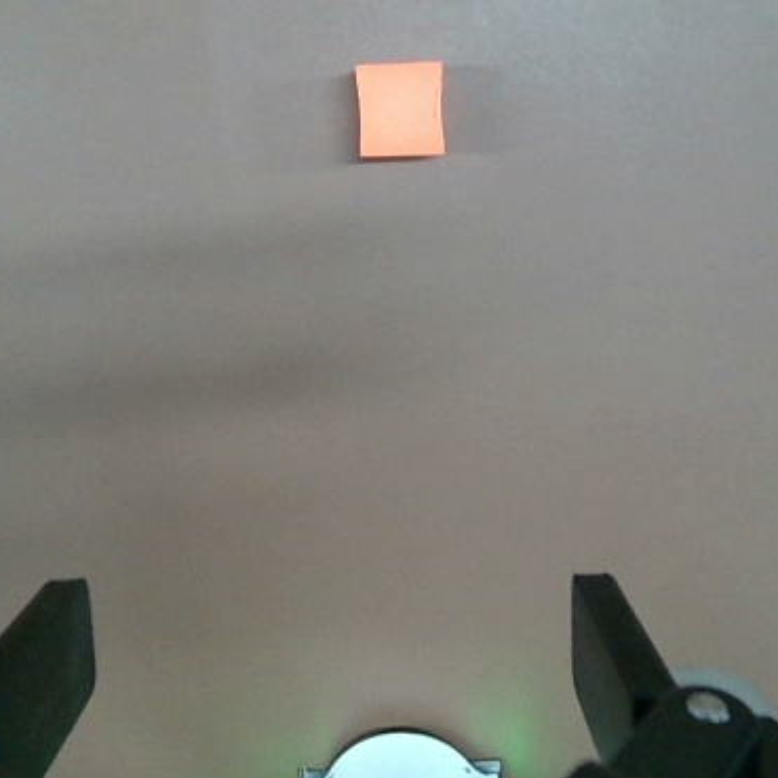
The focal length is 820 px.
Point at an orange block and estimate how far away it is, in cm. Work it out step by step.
Pixel: (397, 91)
Endpoints: (399, 64), (402, 157)
Size in the image = sqrt((402 - 399)^2 + (157 - 64)^2) = 93 px
True size: about 6.5 cm
Distance from the camera = focal length * true size / size in the image = 820 * 6.5 / 93 = 57.3 cm
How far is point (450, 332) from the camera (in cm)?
65.6
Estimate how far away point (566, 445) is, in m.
0.68
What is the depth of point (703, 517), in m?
0.69
